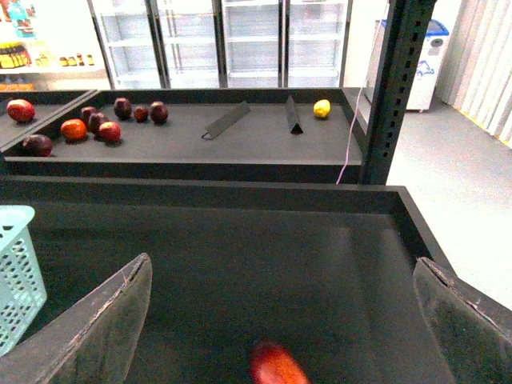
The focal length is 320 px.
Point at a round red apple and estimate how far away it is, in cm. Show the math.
Position in the image: (20, 110)
Endpoints: (21, 99), (21, 122)
Size in the image = 122 - 99 = 23 px
True size ≈ 9.7 cm
Depth = focal length · true size / size in the image = 320 · 9.7 / 23 = 135.0 cm
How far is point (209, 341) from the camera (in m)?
0.522
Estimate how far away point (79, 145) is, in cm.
120.6
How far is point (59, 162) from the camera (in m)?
0.955
